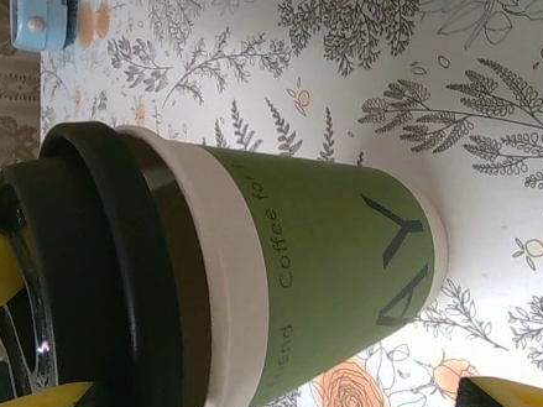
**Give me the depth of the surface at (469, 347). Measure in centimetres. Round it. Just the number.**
17

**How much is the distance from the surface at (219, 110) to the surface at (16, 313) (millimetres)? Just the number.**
177

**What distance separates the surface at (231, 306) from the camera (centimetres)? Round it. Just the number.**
10

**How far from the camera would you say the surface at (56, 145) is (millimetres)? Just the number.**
120

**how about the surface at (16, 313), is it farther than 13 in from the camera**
No.

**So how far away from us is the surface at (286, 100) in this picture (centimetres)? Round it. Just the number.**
24

